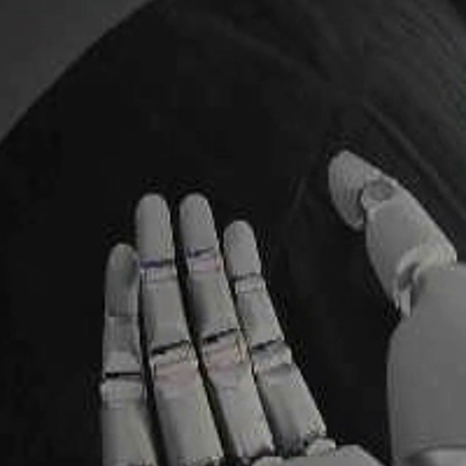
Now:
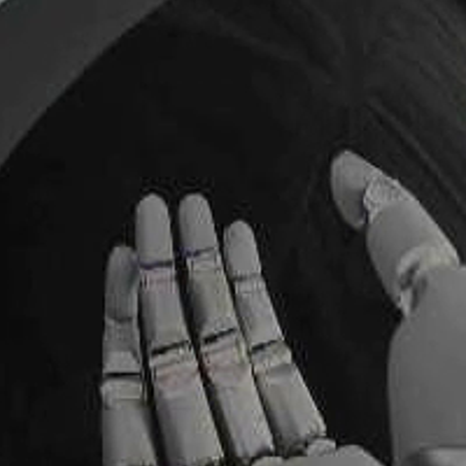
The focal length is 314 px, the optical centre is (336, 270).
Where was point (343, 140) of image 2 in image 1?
[340, 140]
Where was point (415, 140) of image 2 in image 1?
[410, 141]
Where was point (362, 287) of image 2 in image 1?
[355, 289]
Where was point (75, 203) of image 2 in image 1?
[64, 203]
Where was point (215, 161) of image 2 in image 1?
[206, 161]
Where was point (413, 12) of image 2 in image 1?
[408, 13]
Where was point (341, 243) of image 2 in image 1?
[338, 243]
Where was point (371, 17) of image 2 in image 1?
[366, 17]
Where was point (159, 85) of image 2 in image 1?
[151, 83]
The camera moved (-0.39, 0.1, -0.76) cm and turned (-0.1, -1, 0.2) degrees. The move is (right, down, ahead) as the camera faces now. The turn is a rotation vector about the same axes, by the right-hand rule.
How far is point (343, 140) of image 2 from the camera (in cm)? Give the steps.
Match in image 1: (340, 140)
Lens distortion: too large to triangulate
Depth ≈ 80.4 cm
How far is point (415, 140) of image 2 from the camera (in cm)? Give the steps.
Match in image 1: (410, 141)
Lens distortion: too large to triangulate
Depth ≈ 103.0 cm
